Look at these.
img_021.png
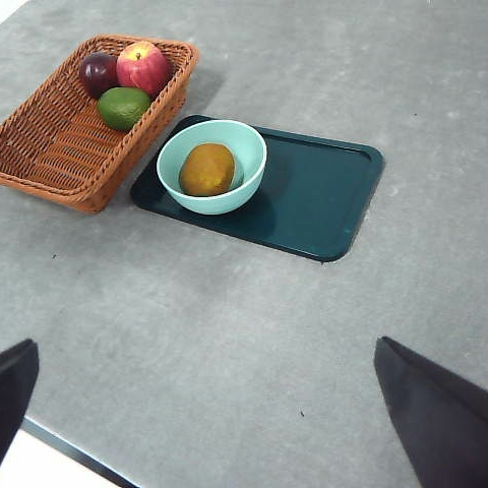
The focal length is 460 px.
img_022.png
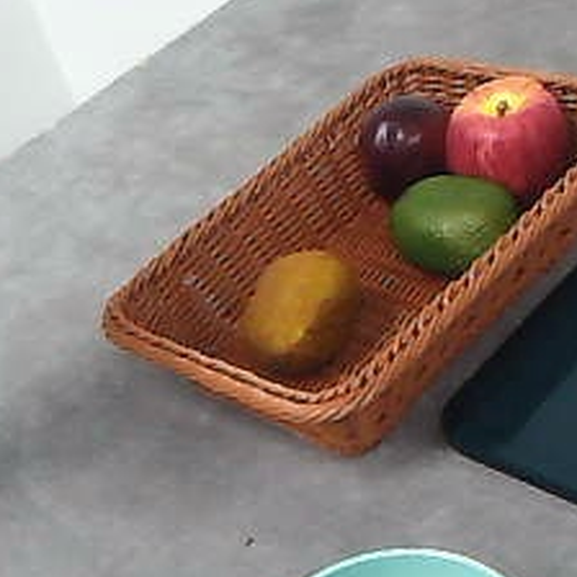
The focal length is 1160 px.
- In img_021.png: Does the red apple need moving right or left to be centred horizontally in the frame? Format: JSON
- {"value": "right"}
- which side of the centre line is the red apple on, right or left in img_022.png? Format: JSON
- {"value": "right"}
